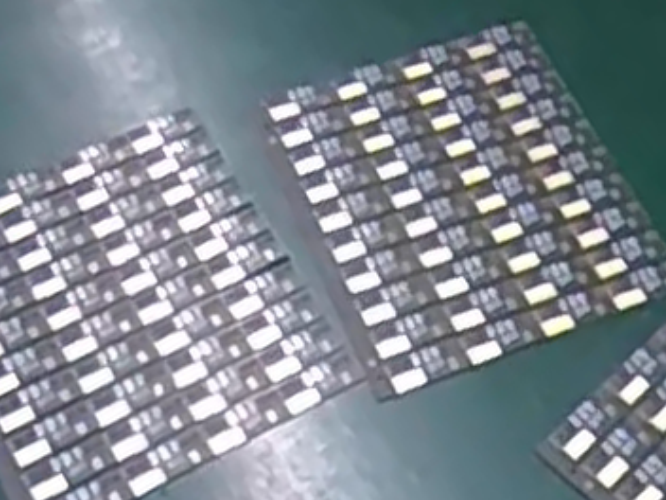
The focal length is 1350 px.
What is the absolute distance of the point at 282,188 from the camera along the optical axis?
1.183ft

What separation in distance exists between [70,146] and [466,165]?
10.6 cm

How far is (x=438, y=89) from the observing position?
37.6 cm

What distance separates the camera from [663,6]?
0.39m

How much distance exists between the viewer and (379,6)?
0.40 meters

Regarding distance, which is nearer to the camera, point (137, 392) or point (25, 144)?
point (137, 392)

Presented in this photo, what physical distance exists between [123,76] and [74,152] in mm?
29

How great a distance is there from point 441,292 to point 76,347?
0.09 metres

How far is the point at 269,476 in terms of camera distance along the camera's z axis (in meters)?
0.32

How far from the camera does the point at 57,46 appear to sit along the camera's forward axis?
0.39 metres

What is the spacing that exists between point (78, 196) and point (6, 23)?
67 mm

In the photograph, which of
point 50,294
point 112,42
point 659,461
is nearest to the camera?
point 659,461

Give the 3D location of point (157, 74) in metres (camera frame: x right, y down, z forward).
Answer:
(-0.049, -0.049, 0.383)

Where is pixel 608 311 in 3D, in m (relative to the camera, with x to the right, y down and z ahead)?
(0.069, 0.016, 0.334)

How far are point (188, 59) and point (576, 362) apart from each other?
0.14 meters

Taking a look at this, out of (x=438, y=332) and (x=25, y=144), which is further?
(x=25, y=144)

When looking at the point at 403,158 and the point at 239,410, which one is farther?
the point at 403,158

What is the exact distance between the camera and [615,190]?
1.163ft

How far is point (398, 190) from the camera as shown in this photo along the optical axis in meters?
0.36

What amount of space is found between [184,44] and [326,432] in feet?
0.43

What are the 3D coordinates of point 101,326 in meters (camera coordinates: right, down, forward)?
(-0.057, 0.019, 0.339)

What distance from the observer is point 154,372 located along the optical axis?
1.090 feet

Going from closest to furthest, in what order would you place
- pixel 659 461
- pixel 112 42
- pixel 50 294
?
pixel 659 461
pixel 50 294
pixel 112 42
